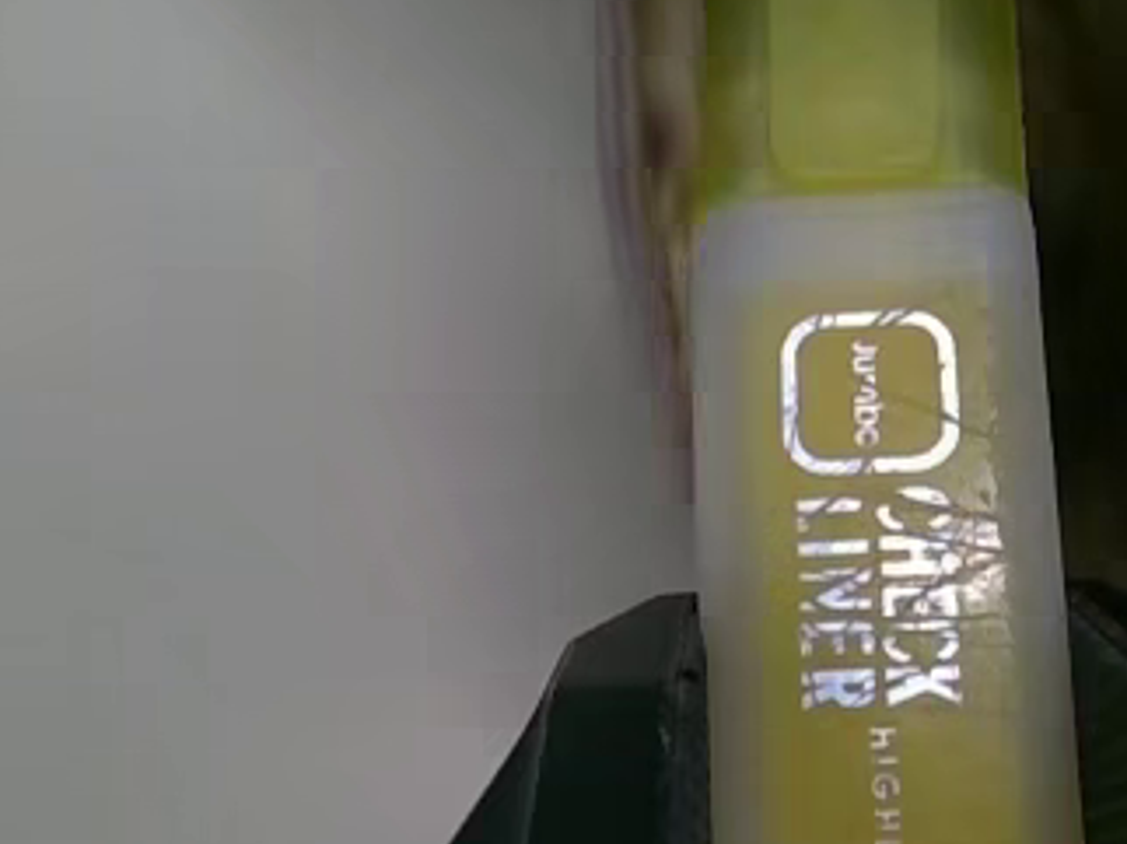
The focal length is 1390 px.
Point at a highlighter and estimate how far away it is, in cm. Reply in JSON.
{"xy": [887, 597], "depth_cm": 8.4}
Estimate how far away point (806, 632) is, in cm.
8.4
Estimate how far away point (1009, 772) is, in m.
0.082
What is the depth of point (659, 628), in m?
0.087
